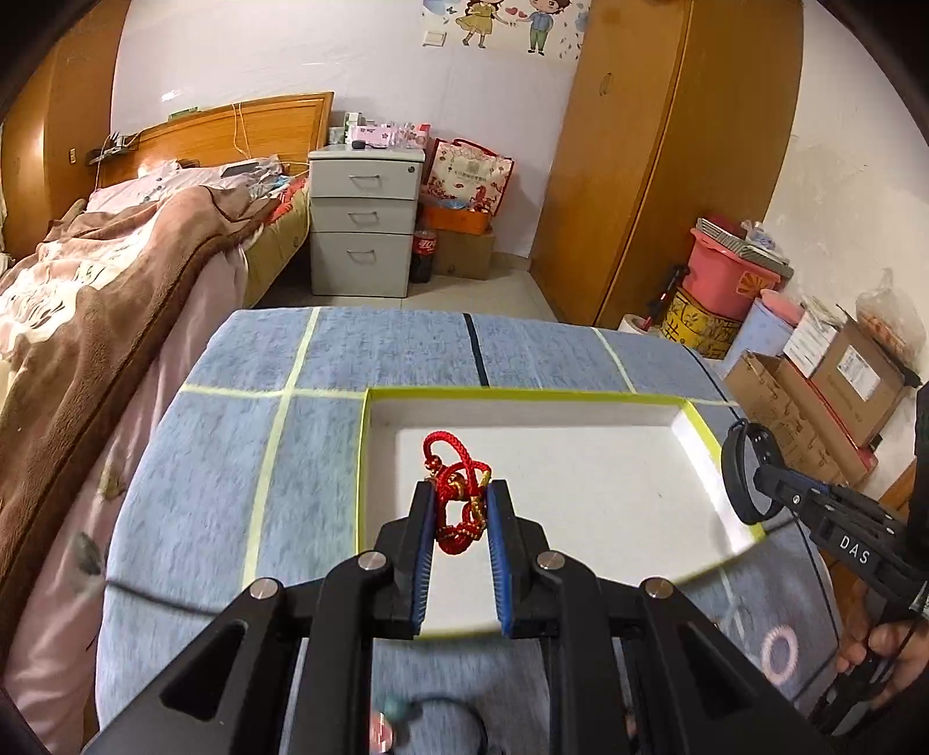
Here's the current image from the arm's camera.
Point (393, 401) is two centimetres above the tabletop.
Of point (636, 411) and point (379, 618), point (636, 411) is lower.
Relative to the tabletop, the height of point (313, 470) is zero centimetres.
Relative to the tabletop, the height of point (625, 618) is twelve centimetres.
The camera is nineteen centimetres above the tabletop.
